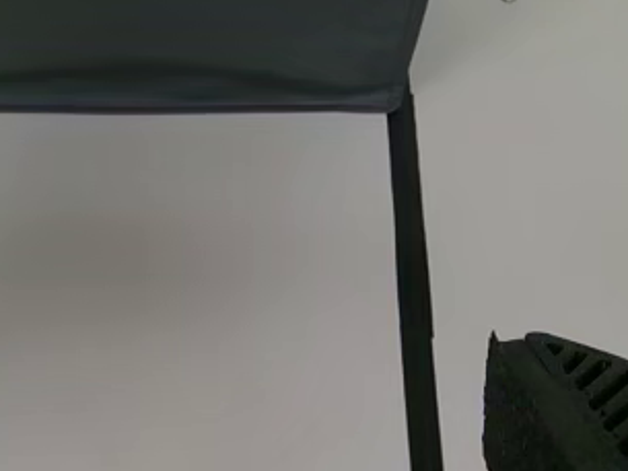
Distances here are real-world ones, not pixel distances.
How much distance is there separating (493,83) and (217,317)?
257 millimetres

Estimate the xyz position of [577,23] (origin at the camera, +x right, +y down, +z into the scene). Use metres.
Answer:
(0.189, -0.152, 0.607)

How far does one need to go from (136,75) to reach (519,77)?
0.261 metres

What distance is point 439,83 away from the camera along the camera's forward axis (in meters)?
0.567

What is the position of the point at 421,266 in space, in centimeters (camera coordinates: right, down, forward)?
(6.4, 1.9, 49.5)

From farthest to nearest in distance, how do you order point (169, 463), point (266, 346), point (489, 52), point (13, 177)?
point (489, 52) > point (13, 177) > point (266, 346) > point (169, 463)

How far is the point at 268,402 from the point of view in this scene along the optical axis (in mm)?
443

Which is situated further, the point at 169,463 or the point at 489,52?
the point at 489,52

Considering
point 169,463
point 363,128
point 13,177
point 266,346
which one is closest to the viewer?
point 169,463

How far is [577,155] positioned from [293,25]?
0.209 m

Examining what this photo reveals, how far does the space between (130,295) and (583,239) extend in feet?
0.921

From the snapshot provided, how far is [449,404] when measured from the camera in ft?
1.481

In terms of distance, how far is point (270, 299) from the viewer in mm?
474

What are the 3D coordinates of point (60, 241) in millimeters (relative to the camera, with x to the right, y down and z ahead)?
(-152, 4, 482)

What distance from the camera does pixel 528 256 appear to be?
0.504 meters

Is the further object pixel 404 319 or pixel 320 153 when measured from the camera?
pixel 320 153

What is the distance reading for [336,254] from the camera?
0.494 metres

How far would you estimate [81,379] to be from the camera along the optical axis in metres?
0.439

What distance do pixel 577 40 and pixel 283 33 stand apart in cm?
23.7

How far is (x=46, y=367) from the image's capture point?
0.441 metres

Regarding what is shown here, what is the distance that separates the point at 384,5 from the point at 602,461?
0.416m

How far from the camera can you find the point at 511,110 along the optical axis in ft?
1.842

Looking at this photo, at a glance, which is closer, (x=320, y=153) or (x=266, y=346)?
(x=266, y=346)
